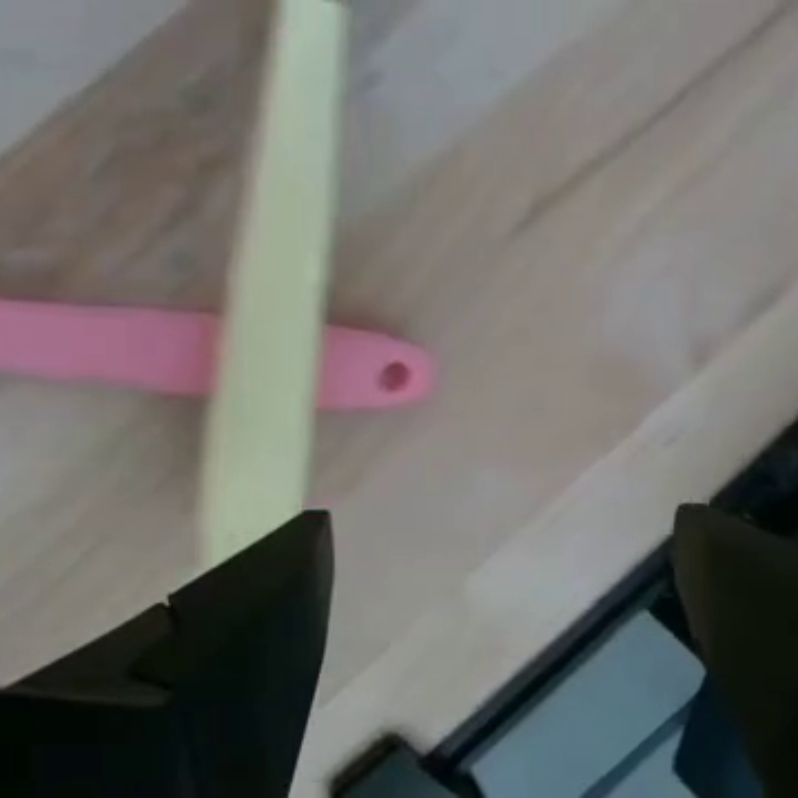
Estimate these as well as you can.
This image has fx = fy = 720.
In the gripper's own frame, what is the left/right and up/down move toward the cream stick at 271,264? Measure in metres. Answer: Left by 0.038 m, up by 0.036 m
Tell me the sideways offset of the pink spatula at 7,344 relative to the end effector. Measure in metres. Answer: Left by 0.081 m
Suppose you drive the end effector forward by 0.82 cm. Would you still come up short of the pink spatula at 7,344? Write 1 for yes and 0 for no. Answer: 1
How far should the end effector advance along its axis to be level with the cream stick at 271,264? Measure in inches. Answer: 1.2 in
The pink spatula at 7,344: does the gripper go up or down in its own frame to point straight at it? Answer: Up
